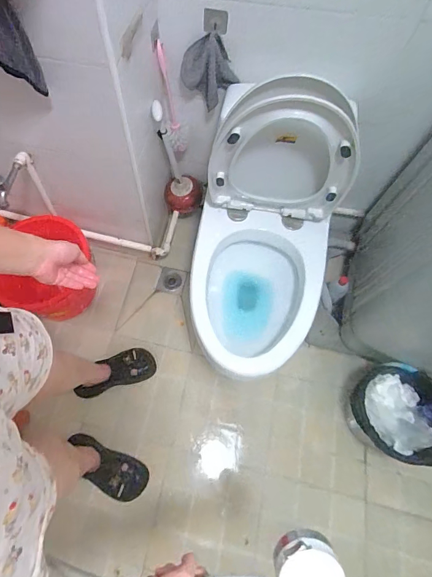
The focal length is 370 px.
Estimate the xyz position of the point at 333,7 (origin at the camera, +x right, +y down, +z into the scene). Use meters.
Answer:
(0.278, -0.662, 0.801)

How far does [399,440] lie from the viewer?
1088mm

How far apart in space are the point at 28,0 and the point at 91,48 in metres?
0.123

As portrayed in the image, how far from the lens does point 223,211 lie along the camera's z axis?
3.682ft

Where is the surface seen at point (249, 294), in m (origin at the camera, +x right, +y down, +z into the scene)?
(0.107, 0.009, 1.255)

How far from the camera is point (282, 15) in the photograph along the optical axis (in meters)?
0.828

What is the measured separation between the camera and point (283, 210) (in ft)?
3.579

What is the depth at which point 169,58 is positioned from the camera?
927mm

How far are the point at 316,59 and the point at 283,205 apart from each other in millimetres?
401

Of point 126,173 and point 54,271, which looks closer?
point 54,271

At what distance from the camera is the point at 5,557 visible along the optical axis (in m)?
0.483

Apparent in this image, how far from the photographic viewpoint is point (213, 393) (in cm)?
130.4

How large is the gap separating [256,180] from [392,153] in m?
0.440

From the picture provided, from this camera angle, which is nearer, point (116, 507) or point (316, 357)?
point (116, 507)

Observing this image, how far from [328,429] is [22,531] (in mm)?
986

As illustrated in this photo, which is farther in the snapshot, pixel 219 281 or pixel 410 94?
pixel 219 281

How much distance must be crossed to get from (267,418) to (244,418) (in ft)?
0.240

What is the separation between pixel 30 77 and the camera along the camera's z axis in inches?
24.89

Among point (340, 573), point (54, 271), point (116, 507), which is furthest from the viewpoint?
point (116, 507)

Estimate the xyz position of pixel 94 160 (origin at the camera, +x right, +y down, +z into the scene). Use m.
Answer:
(-0.346, -0.365, 0.992)

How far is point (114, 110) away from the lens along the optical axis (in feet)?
2.561

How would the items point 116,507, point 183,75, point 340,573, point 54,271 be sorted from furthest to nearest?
point 116,507, point 183,75, point 54,271, point 340,573

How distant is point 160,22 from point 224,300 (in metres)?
0.855
